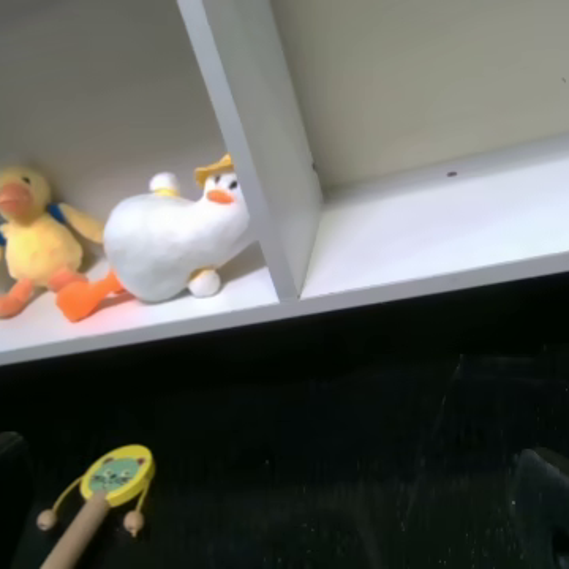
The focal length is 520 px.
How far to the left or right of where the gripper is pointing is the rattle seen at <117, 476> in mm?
110 mm to the left
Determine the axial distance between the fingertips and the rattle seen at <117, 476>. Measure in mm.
approximately 168 mm
